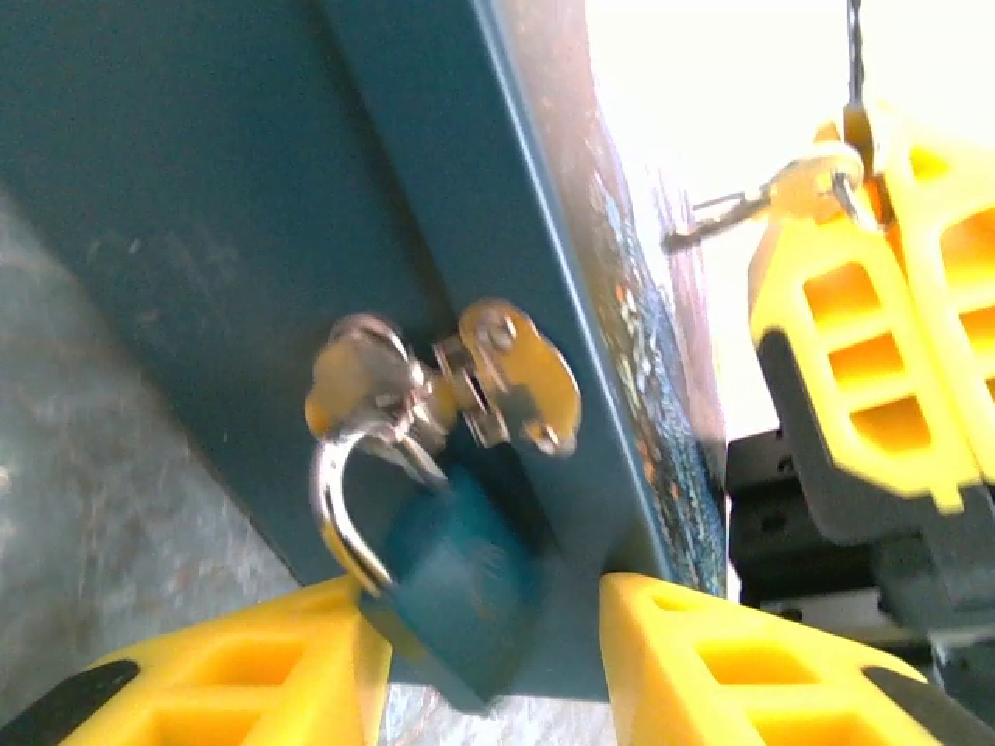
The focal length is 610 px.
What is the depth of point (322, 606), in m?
0.078
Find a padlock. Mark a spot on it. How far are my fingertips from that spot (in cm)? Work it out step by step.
Where the fingertips would meet: at (497, 600), depth ≈ 9.4 cm
Padlock: at (451, 594), depth ≈ 7.7 cm
Ahead = object depth − fingertip depth = 7.7 − 9.4 = -1.7 cm
Right of the fingertips ≈ -0.6 cm
Down from the fingertips ≈ -0.7 cm
Total distance = √(ahead² + right² + down²) = √((-1.7)² + (-0.6)² + (-0.7)²) = 1.9 cm
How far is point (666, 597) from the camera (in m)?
0.081
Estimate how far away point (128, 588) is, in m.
0.095
